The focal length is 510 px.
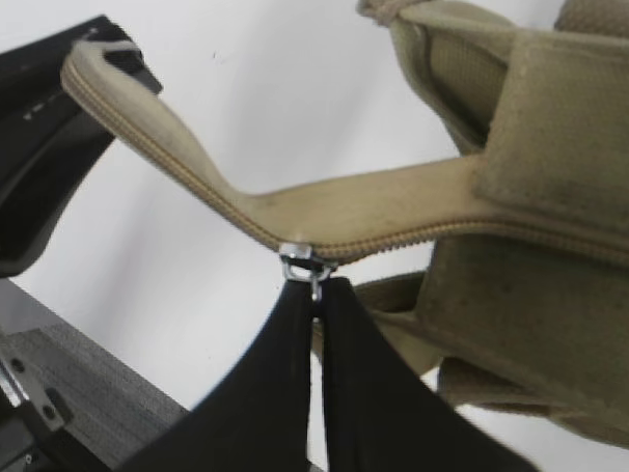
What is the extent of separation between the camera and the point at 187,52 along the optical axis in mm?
372

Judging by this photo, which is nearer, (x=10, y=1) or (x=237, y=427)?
(x=237, y=427)

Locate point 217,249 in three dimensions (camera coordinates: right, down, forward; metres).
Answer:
(-0.071, 0.010, 0.375)

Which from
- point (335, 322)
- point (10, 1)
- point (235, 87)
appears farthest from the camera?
point (10, 1)

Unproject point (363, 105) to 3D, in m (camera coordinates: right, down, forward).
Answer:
(0.031, -0.083, 0.319)

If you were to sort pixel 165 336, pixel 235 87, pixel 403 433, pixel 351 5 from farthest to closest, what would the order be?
pixel 165 336
pixel 235 87
pixel 351 5
pixel 403 433

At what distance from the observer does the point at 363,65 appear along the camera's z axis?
1.039ft

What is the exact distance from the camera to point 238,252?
368mm

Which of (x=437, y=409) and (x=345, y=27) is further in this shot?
(x=345, y=27)

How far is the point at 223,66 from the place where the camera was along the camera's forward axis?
14.19 inches

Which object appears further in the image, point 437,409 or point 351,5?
point 351,5

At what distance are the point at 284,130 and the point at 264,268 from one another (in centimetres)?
9.7

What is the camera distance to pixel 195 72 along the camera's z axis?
0.371m

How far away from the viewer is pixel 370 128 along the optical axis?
1.045 ft

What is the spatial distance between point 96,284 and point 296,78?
24.1cm

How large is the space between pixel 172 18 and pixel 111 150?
0.115m

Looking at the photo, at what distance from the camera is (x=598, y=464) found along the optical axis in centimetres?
28.1

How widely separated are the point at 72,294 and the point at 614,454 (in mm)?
409

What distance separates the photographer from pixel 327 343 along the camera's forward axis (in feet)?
0.308

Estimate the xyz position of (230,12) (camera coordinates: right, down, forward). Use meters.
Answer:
(-0.059, -0.157, 0.355)

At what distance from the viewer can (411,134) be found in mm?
308

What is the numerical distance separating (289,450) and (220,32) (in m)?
0.349

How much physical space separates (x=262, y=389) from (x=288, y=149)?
0.280m
